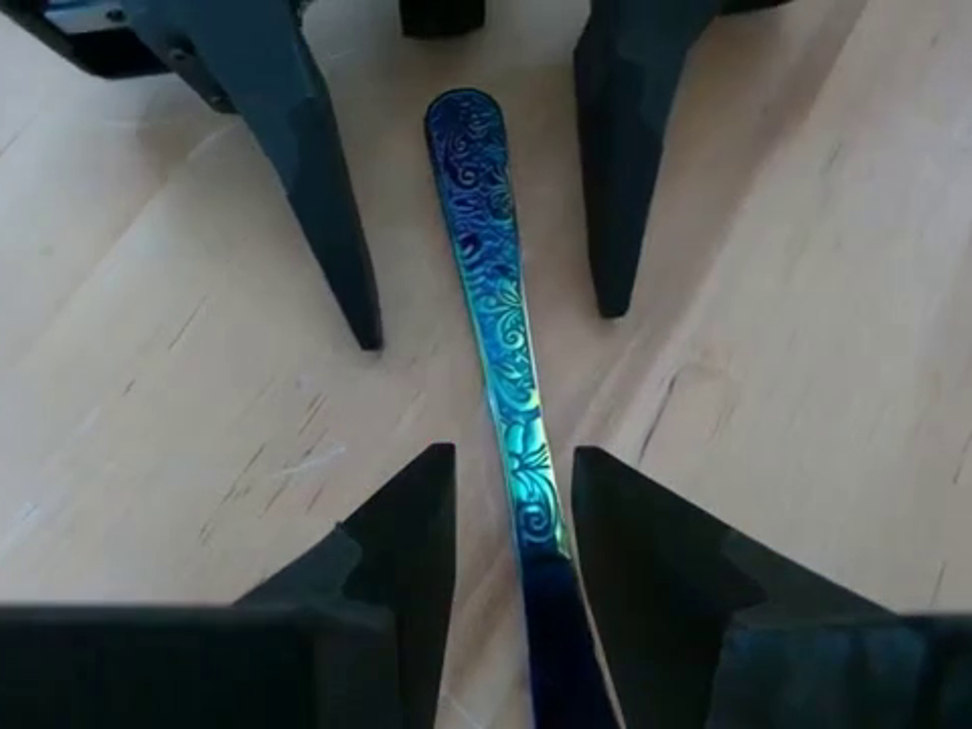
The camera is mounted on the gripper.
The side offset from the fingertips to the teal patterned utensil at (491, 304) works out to 3 mm to the left.
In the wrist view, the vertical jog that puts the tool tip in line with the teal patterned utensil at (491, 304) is 15 mm up.
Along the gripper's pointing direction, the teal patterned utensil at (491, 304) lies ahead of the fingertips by 50 mm.
